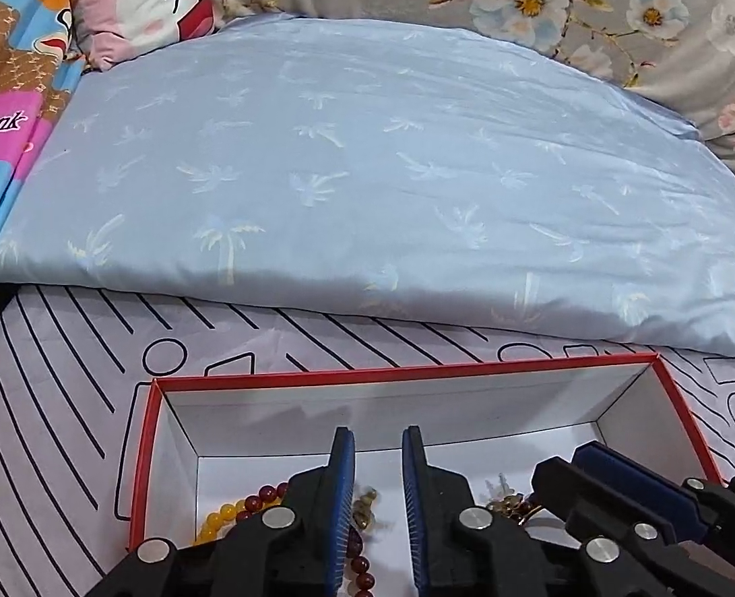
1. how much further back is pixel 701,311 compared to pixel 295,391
Just about 11.3 cm.
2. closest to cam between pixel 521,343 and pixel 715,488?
Pixel 715,488 is the nearer one.
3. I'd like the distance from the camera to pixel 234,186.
The depth is 26.7 cm.
